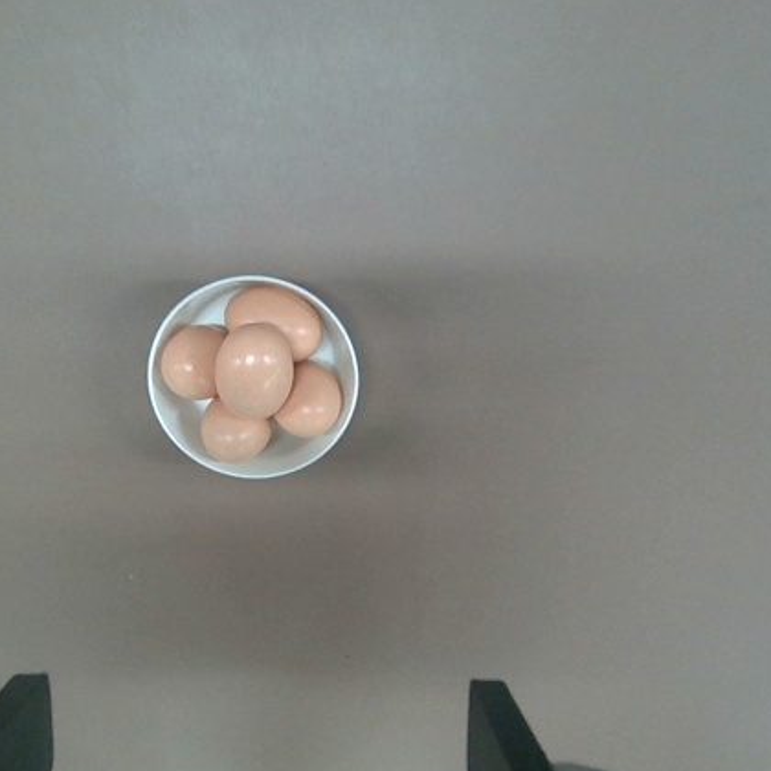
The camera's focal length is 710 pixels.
How far should I advance the hand so its fingertips are level with the eggs at 254,369, in centimeters? Tell me briefly.
That'd be 22.0 centimeters.
Forward distance along the approach axis, fingertips to the bowl at 336,428, in centimeters? Tell me briefly.
25.8 centimeters along the approach axis.
In gripper terms, how much left/right and up/down until the tool tip points at the bowl at 336,428, in centimeters? Use a full sentence.
Move 2.7 centimeters right and 3.6 centimeters up to align with the bowl at 336,428.
